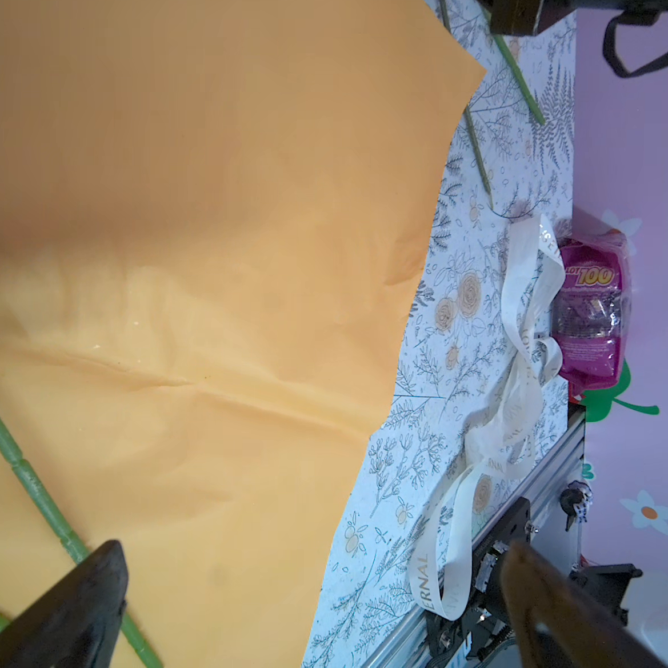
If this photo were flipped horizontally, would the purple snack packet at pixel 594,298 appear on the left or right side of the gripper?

Left.

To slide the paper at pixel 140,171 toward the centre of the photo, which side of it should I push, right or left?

Left.

